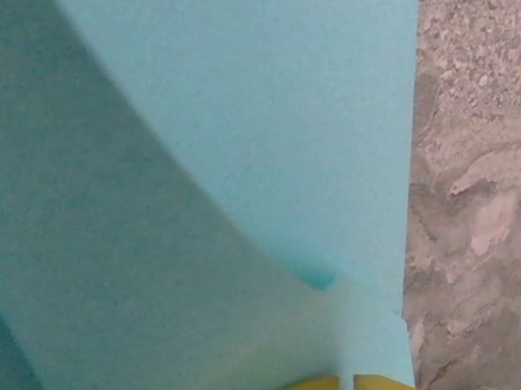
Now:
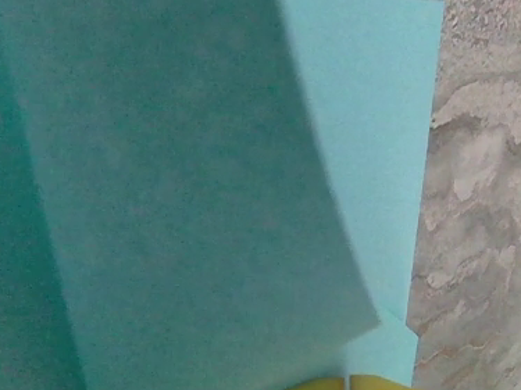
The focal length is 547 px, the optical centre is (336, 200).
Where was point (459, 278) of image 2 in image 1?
[475, 325]
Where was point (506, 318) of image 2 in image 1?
[519, 361]
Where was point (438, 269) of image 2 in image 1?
[456, 318]
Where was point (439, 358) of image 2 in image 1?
out of view
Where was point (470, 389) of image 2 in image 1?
out of view
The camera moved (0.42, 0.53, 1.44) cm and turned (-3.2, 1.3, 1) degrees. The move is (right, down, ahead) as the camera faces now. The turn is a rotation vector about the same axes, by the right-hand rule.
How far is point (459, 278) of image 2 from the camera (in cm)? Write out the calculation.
Match in image 1: (475, 325)
Lens distortion: small
Corrected for the turn = (475, 325) rotated by (3.2, -1.3, -1) degrees = (462, 290)
Disparity in y = 290 − 278 = 12 px
Pixels from centre = 290 − 200 = 90 px
Depth = (focal length × move down − pixels from centre × move ahead) / disparity = (547 × 0.53 − 90 × 1.44) / 12 = (289.91 − 129.6) / 12 = 160.31 / 12 = 13.4 cm
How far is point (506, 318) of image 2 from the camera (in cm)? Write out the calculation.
Match in image 1: (519, 361)
Lens distortion: small
Corrected for the turn = (519, 361) rotated by (3.2, -1.3, -1) degrees = (505, 324)
Disparity in y = 324 − 318 = 6 px, too small to triangulate
Depth ≈ 16.9 cm
